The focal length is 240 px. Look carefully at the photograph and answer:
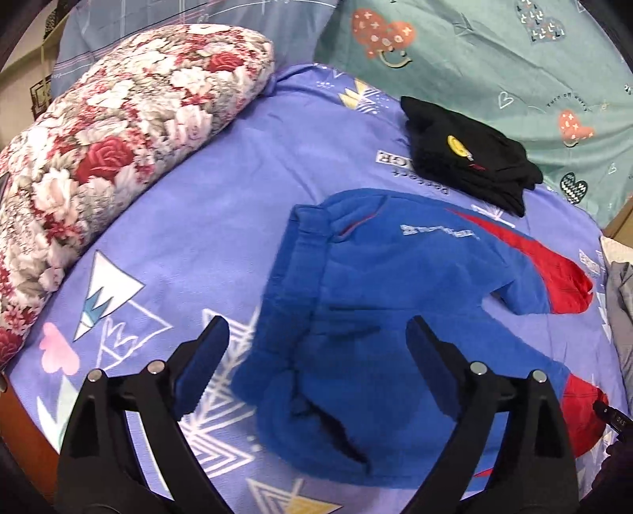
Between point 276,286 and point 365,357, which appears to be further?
point 276,286

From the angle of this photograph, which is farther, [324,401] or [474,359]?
[474,359]

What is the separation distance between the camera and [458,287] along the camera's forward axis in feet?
0.751

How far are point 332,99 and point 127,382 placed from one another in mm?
551

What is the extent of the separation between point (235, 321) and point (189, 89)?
0.348 metres

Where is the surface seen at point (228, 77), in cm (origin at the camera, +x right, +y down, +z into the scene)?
(-15.2, -30.3, 32.6)

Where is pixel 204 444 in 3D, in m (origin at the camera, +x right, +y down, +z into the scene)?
(-0.083, 0.143, 0.123)

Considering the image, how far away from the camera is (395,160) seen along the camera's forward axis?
1.220ft

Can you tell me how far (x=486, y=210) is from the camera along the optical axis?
0.345 metres

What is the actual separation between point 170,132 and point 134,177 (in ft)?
0.266

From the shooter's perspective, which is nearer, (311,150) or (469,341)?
(469,341)

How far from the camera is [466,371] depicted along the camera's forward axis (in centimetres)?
6.5

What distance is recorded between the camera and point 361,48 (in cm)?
43.0

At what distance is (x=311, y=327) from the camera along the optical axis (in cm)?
18.8

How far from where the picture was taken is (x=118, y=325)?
0.170 metres

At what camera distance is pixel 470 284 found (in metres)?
0.234

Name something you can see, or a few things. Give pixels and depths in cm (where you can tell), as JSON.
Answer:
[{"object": "green quilt", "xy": [495, 59]}, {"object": "floral pillow", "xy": [111, 150]}, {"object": "purple bedsheet", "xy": [222, 206], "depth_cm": 28.4}]

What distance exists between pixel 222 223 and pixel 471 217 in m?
0.358
